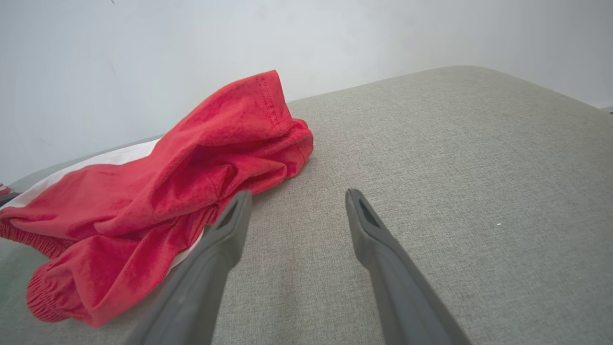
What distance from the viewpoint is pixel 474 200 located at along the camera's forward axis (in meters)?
0.184

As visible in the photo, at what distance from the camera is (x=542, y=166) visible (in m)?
0.195

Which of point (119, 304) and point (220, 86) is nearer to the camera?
point (119, 304)

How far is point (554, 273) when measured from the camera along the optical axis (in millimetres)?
138

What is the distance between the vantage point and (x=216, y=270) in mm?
74

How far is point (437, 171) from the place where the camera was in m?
0.211

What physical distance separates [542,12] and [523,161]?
62.3 centimetres

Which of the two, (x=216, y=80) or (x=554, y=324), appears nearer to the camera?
(x=554, y=324)

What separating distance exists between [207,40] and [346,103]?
0.392 meters

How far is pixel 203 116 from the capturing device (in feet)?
0.684

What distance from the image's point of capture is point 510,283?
0.140 meters

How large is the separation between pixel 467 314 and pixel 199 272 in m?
0.150

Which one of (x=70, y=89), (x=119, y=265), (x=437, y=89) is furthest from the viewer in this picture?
(x=70, y=89)

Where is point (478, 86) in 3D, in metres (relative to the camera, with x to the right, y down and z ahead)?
(0.249, -0.152, 0.333)

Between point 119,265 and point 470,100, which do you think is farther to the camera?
point 470,100

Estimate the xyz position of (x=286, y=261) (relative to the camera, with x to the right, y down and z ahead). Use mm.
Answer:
(-15, 53, 177)

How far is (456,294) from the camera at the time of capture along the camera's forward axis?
0.143 m

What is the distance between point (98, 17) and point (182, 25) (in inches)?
7.19

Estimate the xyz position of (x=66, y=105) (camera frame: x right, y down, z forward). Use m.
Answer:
(-0.631, -0.227, 0.591)

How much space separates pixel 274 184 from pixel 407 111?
0.659 ft

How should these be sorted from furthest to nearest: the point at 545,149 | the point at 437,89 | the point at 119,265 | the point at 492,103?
1. the point at 437,89
2. the point at 492,103
3. the point at 545,149
4. the point at 119,265

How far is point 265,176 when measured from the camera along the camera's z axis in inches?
8.97

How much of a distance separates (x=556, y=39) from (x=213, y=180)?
0.873 m
